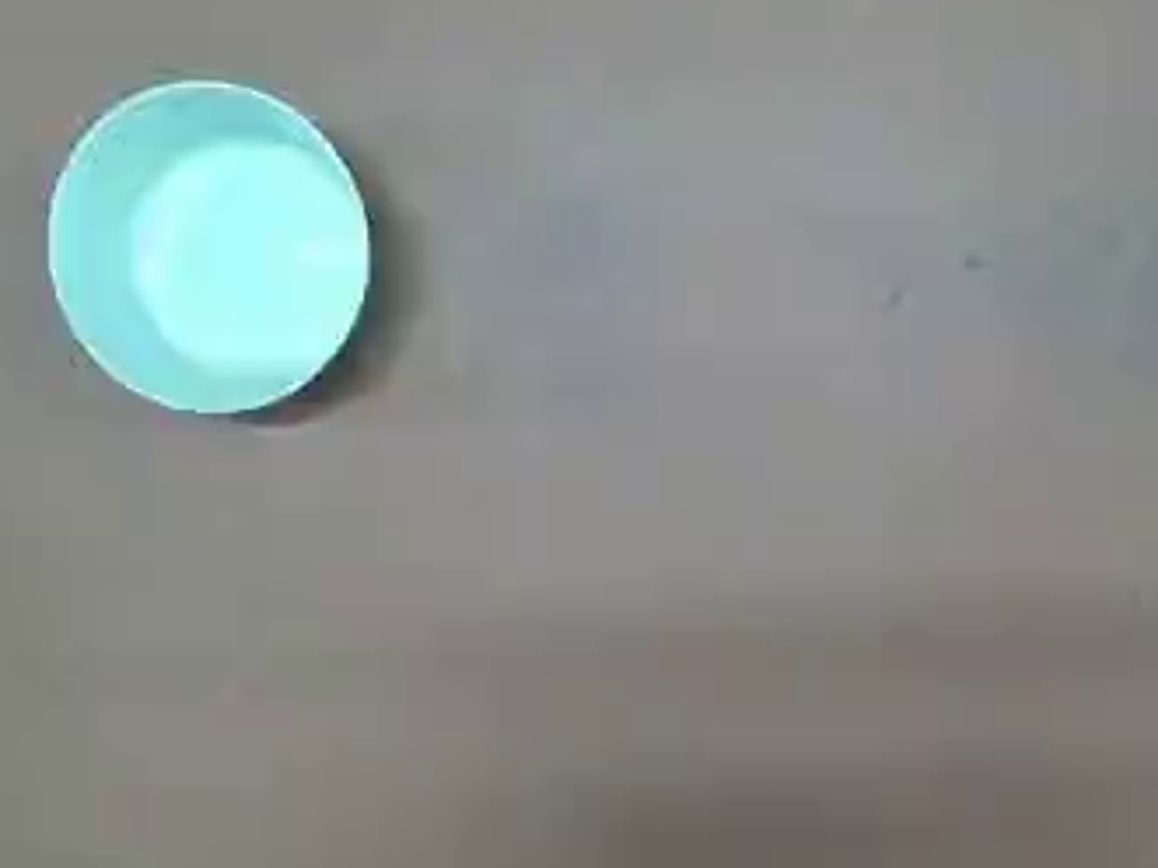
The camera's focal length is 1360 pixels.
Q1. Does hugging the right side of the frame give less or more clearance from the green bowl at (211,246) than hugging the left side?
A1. more

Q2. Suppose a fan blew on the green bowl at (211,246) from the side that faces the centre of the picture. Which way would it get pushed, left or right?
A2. left

